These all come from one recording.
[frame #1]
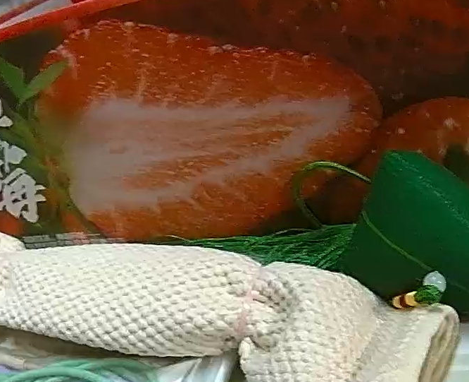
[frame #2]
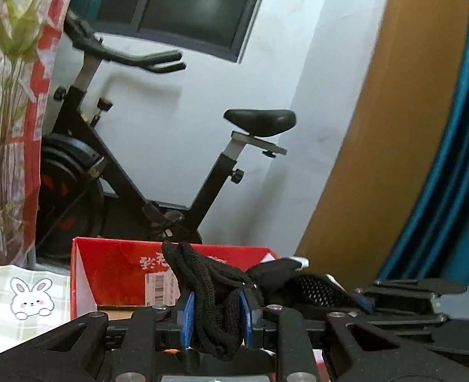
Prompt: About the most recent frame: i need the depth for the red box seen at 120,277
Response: ~36.4 cm

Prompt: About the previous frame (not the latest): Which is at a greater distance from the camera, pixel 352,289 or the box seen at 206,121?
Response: the box seen at 206,121

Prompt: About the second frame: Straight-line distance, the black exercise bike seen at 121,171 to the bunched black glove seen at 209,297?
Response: ~92.6 cm

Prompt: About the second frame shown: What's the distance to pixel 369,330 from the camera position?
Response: ~8.0 cm

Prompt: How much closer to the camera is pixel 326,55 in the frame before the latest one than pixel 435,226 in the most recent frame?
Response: 55.5 cm

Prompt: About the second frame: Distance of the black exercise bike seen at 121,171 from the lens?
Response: ~96.6 cm

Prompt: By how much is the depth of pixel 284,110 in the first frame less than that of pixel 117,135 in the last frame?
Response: 96.3 cm

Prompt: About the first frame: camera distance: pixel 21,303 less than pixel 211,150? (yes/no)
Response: yes

